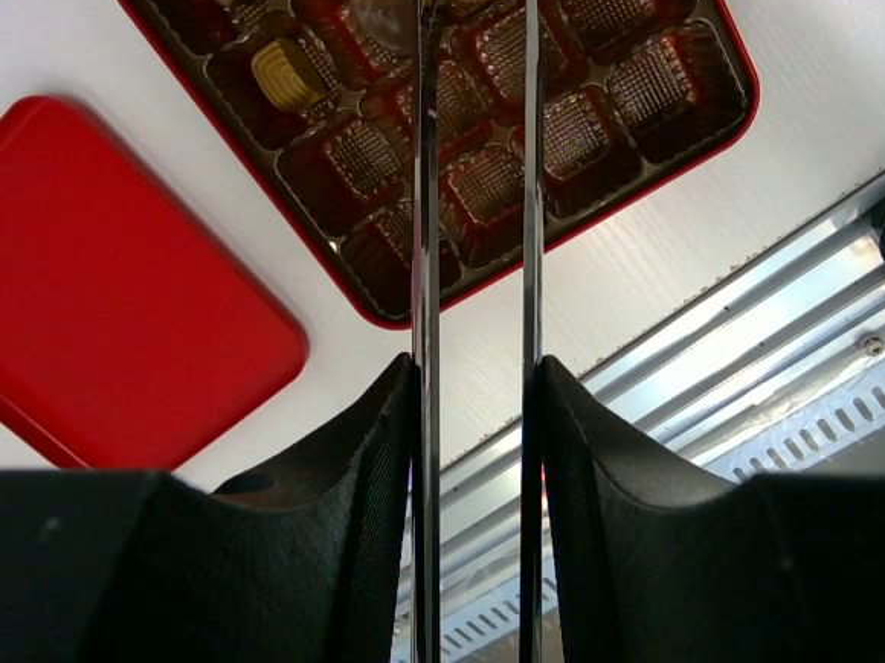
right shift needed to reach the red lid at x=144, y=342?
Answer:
no
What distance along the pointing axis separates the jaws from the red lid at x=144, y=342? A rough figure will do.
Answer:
About 0.12 meters.
